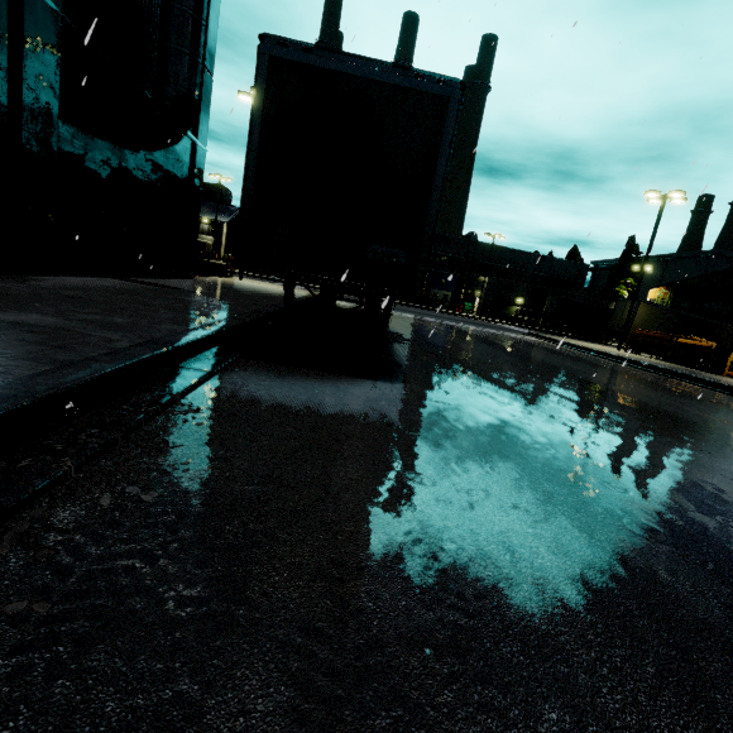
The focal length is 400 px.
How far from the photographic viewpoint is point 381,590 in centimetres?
178

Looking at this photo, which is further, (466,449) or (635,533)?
(466,449)

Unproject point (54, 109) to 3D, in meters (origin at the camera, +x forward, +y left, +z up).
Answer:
(8.16, 6.07, 5.02)

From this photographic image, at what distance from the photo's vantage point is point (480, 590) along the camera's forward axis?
1881 millimetres

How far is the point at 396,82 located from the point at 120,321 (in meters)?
4.65

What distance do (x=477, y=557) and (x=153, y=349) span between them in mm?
3546

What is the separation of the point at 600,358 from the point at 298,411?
789 inches

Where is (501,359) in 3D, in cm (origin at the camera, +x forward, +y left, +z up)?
(1128, -380, 20)

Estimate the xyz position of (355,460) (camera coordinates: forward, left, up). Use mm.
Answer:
(3056, 79, -710)

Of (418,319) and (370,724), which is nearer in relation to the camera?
(370,724)

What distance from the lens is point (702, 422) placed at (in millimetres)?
7262

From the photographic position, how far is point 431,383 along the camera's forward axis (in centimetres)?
633

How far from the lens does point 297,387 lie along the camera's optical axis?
15.6ft

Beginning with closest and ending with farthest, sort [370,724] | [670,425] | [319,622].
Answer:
[370,724] → [319,622] → [670,425]

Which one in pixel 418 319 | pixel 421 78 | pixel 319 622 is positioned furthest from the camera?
pixel 418 319

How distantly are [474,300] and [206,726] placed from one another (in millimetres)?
55226

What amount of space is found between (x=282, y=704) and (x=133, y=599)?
2.28 feet

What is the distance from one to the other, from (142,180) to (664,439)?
14094 millimetres

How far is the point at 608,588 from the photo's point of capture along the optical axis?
2054 millimetres

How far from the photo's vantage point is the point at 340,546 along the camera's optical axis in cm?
203

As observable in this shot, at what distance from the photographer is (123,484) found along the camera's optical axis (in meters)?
2.25

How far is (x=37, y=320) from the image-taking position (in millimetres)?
4537

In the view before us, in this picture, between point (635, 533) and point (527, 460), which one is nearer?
point (635, 533)
